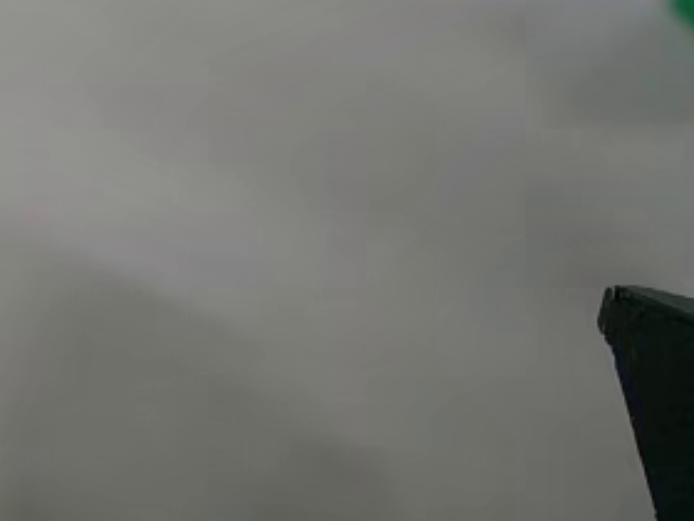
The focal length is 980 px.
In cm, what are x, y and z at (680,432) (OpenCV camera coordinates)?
(2.9, 1.5, 9.0)

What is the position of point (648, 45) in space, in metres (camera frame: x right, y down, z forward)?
(0.052, -0.038, 0.179)

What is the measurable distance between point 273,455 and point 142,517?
0.017m

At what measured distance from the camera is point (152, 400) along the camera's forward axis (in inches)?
4.49

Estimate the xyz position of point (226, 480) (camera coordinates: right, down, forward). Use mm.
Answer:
(-14, 25, 111)

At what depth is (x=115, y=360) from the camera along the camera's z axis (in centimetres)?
11.6

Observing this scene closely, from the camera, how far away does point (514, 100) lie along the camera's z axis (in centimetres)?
16.0

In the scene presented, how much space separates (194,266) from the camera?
128 mm

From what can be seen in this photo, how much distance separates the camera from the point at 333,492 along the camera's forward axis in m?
0.113

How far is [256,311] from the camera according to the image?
0.126 meters

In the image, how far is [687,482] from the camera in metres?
0.088

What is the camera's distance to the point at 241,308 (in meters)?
0.126

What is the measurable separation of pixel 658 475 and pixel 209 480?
0.047 meters

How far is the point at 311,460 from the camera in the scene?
115mm
